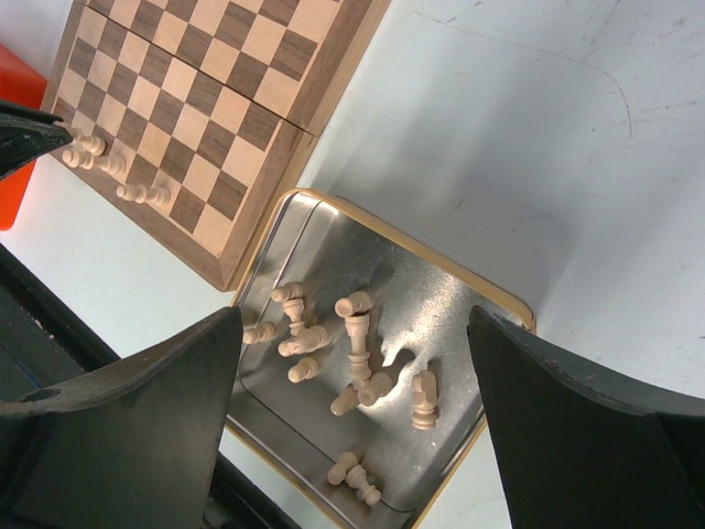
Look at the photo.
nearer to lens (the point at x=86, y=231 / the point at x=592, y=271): the point at x=592, y=271
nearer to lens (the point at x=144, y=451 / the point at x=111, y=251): the point at x=144, y=451
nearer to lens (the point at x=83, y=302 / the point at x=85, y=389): the point at x=85, y=389
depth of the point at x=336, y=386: 33.2 cm
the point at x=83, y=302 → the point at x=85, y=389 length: 43.9 cm
